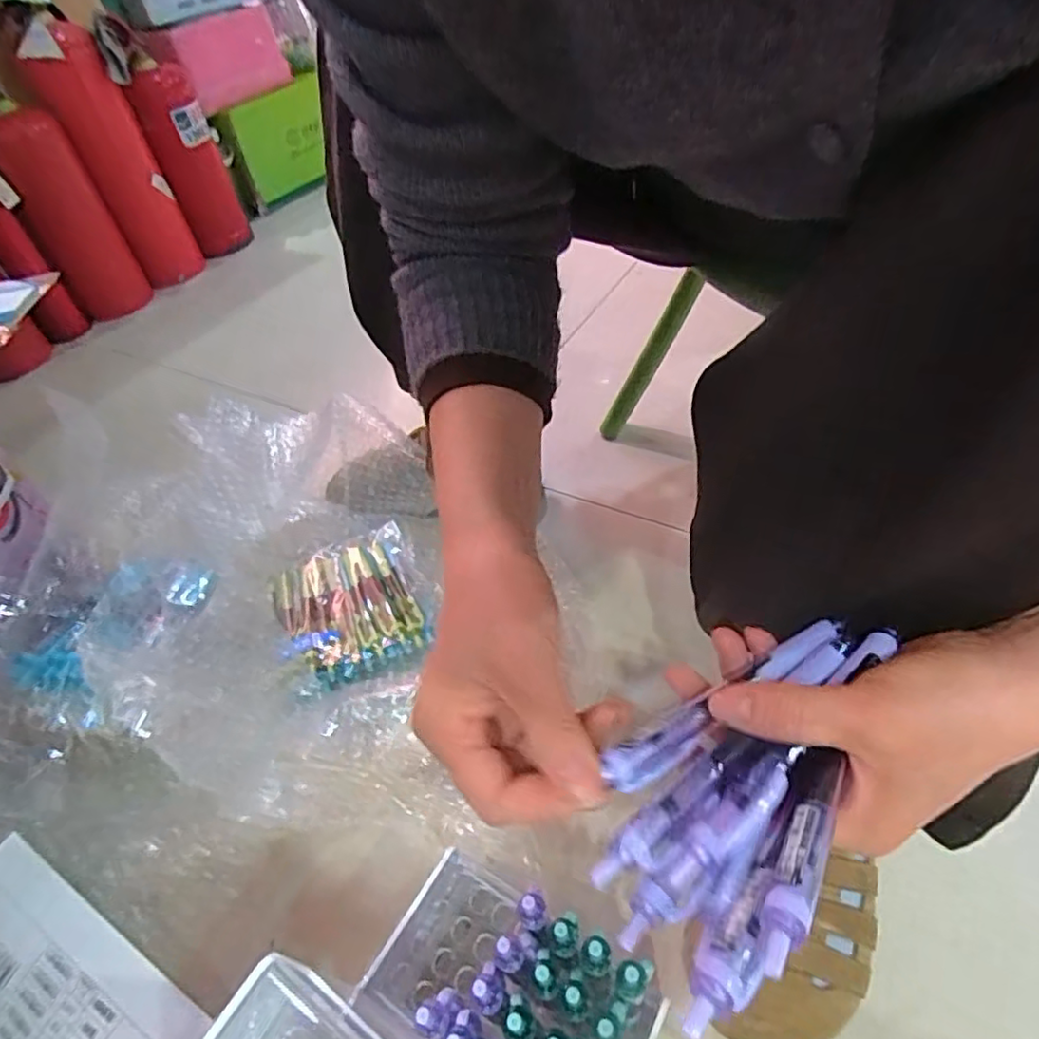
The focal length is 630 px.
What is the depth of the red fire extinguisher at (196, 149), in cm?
123.8
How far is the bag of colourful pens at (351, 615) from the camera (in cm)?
57.1
